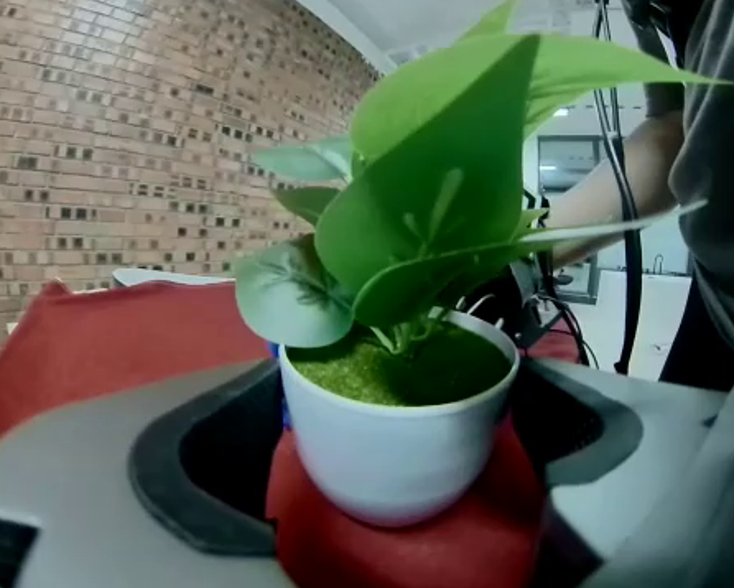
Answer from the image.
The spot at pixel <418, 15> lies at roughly 1.7 m from the camera.
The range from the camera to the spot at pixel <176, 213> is 1.3 m.
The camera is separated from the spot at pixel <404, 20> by 1.8 m.
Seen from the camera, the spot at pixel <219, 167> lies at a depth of 1.4 m.
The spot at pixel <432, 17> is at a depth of 1.7 m.
